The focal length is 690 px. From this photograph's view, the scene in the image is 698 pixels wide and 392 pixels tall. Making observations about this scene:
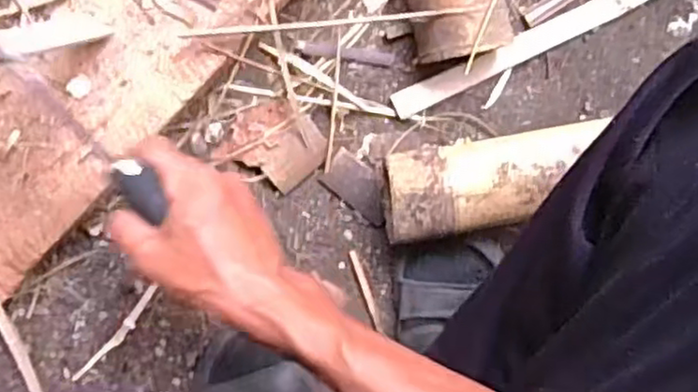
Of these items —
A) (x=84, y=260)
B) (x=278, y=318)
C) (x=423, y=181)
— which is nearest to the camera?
(x=278, y=318)

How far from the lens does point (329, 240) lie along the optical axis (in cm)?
65.2

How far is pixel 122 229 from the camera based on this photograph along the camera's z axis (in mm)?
436

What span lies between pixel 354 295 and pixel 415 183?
0.481ft

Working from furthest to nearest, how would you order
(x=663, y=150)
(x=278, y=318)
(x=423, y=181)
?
(x=423, y=181), (x=278, y=318), (x=663, y=150)

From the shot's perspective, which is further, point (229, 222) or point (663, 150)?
point (229, 222)

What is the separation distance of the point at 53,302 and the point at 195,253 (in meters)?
0.26

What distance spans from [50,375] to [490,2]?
19.04 inches

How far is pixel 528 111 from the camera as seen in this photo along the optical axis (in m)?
0.63

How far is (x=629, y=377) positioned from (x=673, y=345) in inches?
1.21

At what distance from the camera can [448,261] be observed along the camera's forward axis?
0.63 meters

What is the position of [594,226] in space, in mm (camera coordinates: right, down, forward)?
(138, 17, 381)

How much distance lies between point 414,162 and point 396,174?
1.9 centimetres

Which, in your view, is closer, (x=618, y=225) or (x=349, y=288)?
(x=618, y=225)

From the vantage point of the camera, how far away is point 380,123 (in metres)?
0.63

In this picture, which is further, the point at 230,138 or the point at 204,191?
the point at 230,138

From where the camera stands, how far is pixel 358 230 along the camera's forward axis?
649 mm

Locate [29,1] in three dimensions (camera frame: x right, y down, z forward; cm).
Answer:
(-26.4, -16.4, 58.3)

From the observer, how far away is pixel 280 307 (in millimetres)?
409

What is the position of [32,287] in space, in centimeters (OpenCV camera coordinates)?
(-26.1, 7.3, 61.5)

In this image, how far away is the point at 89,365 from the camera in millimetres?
631

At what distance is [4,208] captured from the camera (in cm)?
56.3

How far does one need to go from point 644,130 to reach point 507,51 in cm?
29.4
